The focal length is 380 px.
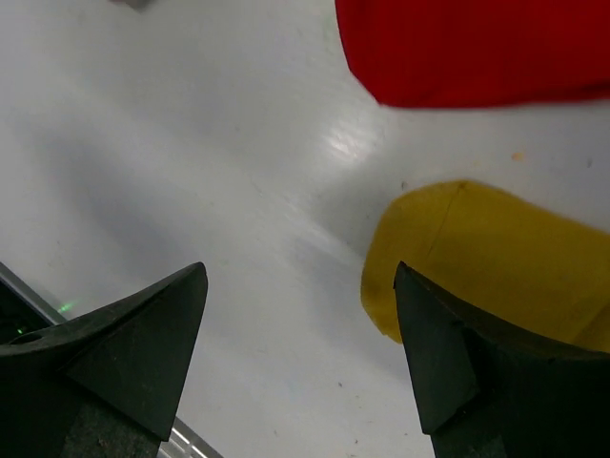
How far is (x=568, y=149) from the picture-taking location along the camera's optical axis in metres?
0.127

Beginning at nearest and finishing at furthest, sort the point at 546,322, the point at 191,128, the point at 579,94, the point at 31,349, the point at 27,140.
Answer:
the point at 31,349 → the point at 579,94 → the point at 546,322 → the point at 191,128 → the point at 27,140

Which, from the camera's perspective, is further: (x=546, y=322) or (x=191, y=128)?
(x=191, y=128)

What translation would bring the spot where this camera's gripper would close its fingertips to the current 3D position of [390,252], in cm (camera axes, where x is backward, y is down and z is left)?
(-2.2, -0.7, -4.1)

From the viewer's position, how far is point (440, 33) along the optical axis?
0.123m

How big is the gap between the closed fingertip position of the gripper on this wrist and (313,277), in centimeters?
5.0

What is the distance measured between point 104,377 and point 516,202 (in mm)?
141

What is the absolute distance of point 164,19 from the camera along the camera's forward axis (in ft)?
0.601

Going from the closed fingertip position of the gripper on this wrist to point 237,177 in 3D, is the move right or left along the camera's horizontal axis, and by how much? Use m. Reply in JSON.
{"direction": "left", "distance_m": 0.034}

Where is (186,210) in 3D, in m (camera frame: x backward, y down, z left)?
(-0.225, -0.010, 0.076)

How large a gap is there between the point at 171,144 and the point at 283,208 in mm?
78

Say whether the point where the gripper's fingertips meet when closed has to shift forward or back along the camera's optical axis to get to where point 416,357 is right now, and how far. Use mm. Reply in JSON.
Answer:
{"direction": "back", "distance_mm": 32}

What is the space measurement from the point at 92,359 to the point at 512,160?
0.142 m

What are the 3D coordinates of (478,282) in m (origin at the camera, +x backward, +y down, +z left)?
(-0.155, 0.023, -0.069)

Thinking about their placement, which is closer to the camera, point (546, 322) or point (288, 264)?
point (546, 322)

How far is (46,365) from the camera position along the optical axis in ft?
0.202

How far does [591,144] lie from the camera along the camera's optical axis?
0.124 meters

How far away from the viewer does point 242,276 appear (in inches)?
8.77

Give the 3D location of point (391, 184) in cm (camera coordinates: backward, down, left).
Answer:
(-16.1, -1.8, -3.4)

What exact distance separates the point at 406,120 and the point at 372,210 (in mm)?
42

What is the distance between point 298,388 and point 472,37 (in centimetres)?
20.9

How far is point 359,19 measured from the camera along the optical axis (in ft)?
0.440

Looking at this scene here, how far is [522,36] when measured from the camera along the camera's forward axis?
0.366ft

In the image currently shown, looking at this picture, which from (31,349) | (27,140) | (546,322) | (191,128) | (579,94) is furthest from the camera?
(27,140)

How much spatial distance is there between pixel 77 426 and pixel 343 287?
0.135m

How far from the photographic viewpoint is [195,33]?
17.8 centimetres

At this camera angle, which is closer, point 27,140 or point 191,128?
point 191,128
